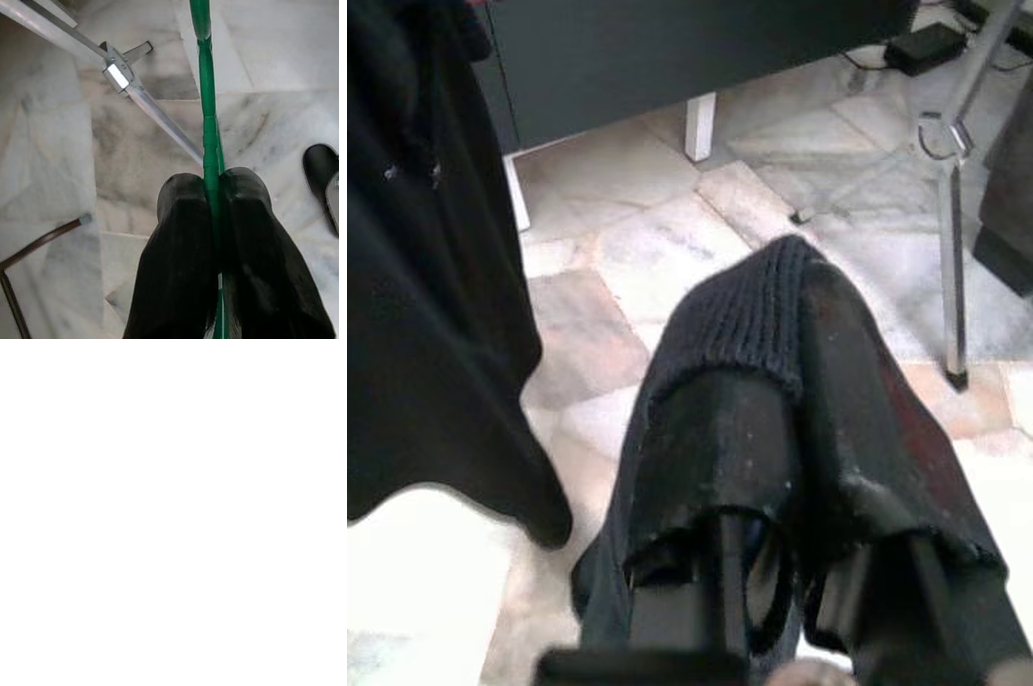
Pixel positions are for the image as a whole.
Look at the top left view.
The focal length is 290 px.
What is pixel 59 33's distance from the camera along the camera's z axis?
12.63 inches

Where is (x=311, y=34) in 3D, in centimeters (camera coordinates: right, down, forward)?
(29.6, -28.3, 57.7)

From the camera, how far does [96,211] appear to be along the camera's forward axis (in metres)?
0.766

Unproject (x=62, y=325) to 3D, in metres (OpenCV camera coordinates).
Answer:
(-0.290, 0.425, 0.806)

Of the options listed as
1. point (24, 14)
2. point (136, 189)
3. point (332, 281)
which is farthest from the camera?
point (136, 189)

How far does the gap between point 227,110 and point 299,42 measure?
20.5 centimetres

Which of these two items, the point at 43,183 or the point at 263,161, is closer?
the point at 263,161

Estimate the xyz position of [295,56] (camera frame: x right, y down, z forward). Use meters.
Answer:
(0.266, -0.239, 0.588)

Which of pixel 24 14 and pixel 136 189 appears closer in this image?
pixel 24 14

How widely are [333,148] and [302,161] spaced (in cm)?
6.6

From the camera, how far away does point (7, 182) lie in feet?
2.965

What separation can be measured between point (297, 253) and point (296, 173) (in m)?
0.567

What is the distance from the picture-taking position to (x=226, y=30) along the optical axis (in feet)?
2.121

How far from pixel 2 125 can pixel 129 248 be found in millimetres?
566

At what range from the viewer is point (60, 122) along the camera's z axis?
835 millimetres

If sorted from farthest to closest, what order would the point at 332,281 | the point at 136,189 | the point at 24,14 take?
the point at 136,189 > the point at 332,281 > the point at 24,14

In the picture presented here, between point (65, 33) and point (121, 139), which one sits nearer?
point (65, 33)

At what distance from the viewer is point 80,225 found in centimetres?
78.7

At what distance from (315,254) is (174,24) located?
61.2 cm

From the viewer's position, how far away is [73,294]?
79.0 centimetres

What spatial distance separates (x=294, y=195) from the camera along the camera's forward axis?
0.580 m

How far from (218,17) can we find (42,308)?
0.894 metres

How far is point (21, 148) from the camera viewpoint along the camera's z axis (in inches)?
34.95
